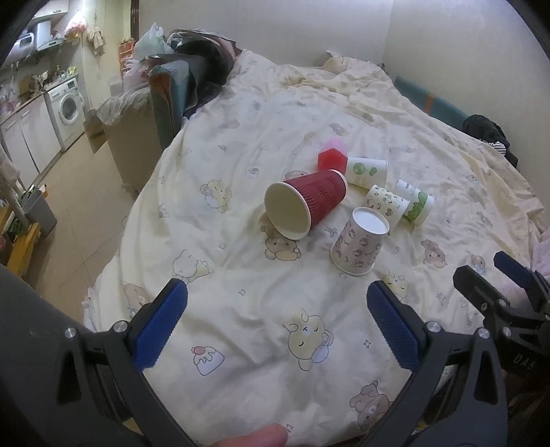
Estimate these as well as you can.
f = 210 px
how far is it the large red ribbed cup at (306, 206) to the patterned paper cup at (359, 246)
(Unit: metres) Reply in plain English.
About 0.083 m.
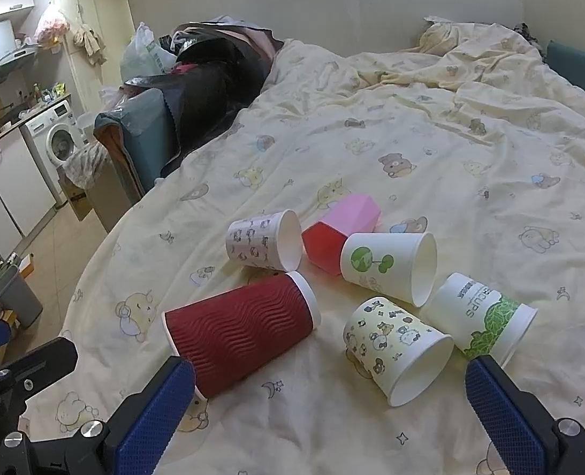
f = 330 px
how far is it the cartoon-printed cup at (394, 348) to point (290, 290)
(Unit: metres) Reply in plain English.
About 0.106 m.
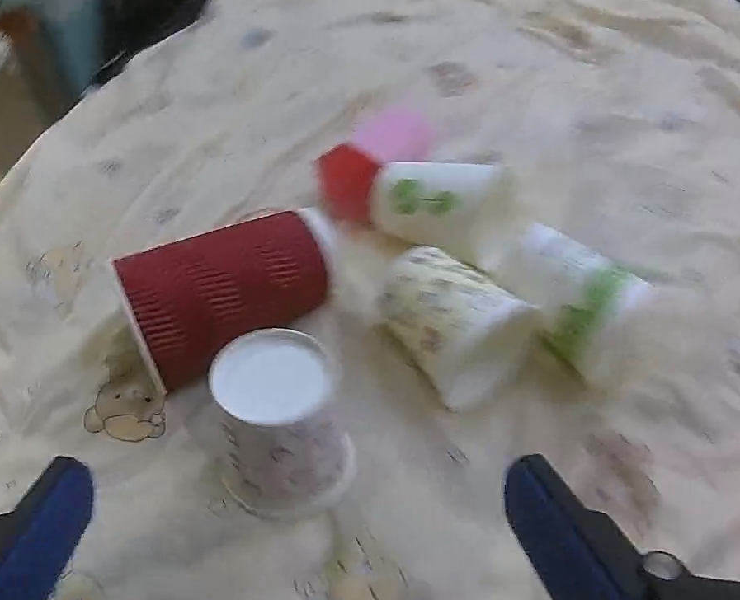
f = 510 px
how far is it the green-print cup at (439, 202) to the red ribbed cup at (228, 288)
(Unit: metres) Reply in plain English.
About 0.139 m.
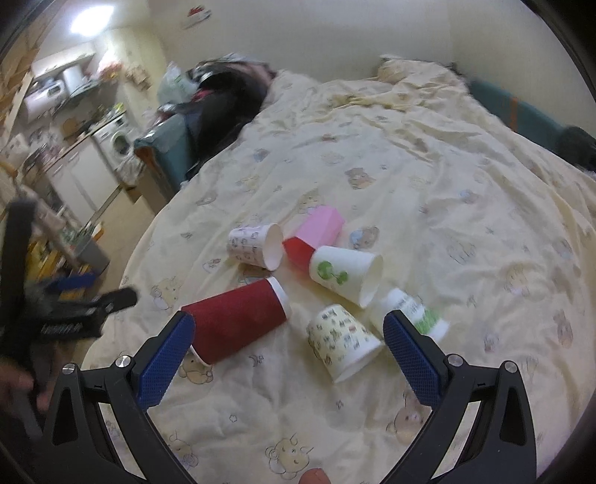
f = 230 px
how far is it the green-banded cup at (414, 312) to the washing machine at (116, 143)
(Unit: metres) Reply in plain English.
About 3.074 m.
